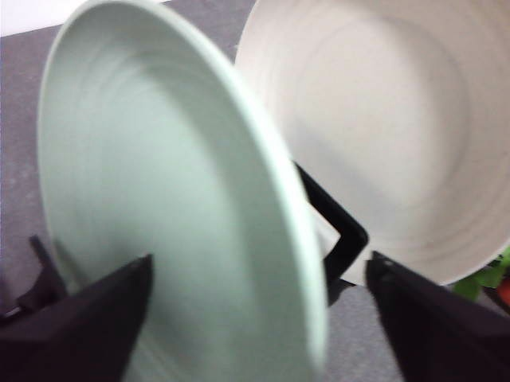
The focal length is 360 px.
distance from fingertips to the plate at (385,93): 0.154 metres
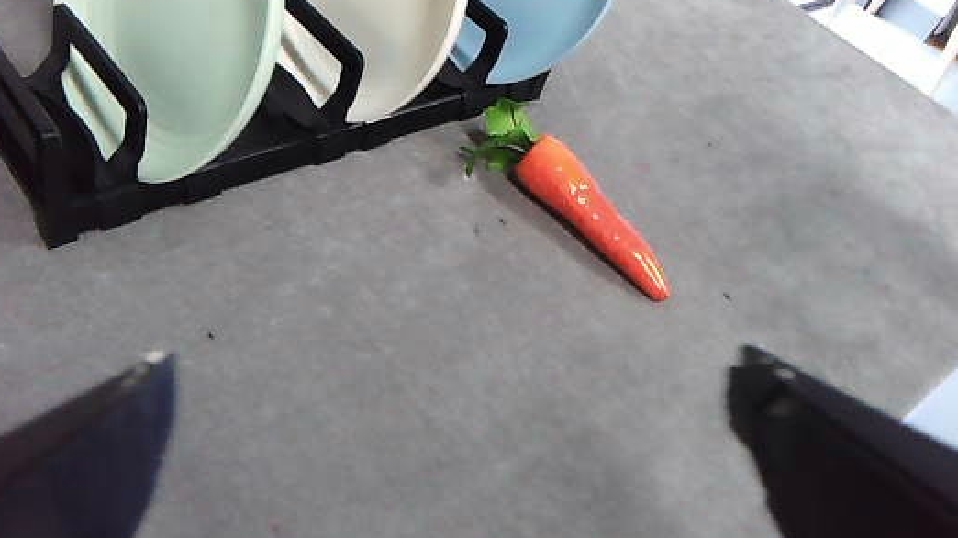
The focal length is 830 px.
distance from fingertips to the rack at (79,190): 0.390 metres
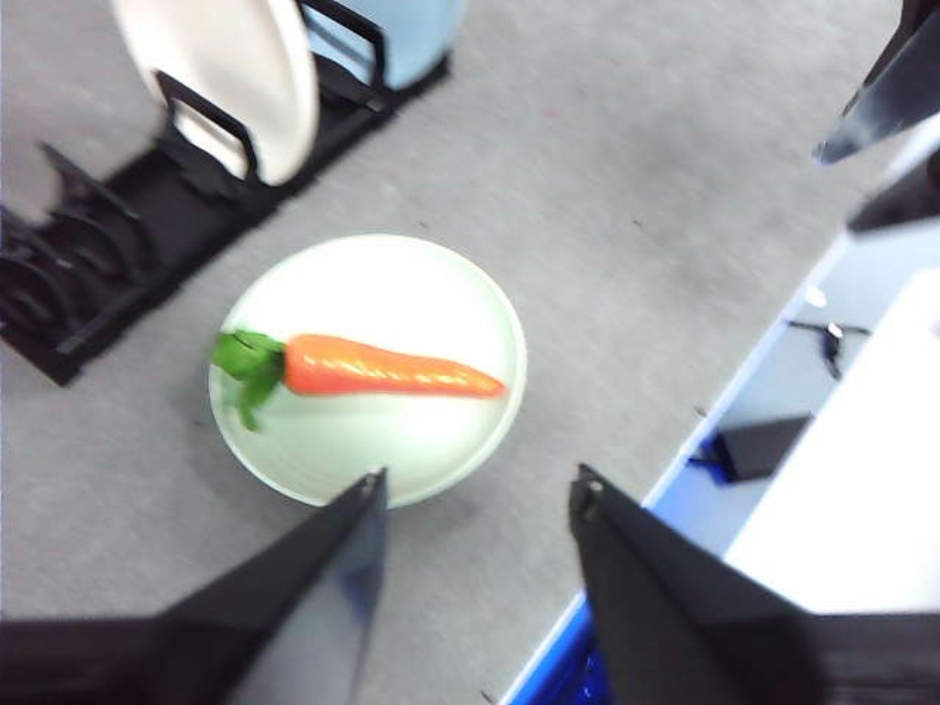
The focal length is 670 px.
distance from fingertips to the carrot at (312,363): 0.312 metres
